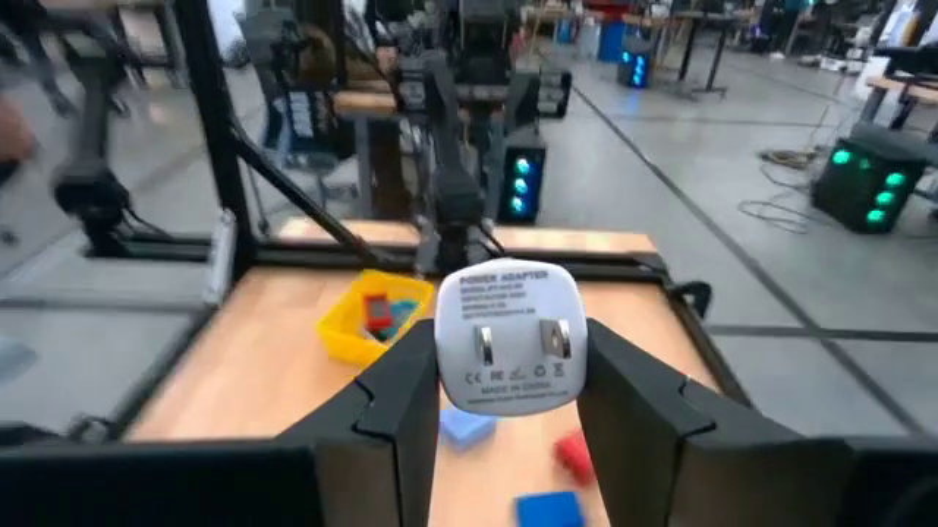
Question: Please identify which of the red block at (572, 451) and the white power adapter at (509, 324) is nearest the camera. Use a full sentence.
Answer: Comparing the red block at (572, 451) with the white power adapter at (509, 324), the nearer to the camera is the white power adapter.

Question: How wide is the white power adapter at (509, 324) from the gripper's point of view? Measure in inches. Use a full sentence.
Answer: The physical width of the white power adapter at (509, 324) comes out to 1.2 in.

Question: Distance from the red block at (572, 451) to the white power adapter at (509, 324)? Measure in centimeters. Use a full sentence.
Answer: The distance separating the white power adapter at (509, 324) and the red block at (572, 451) is roughly 45.9 cm.

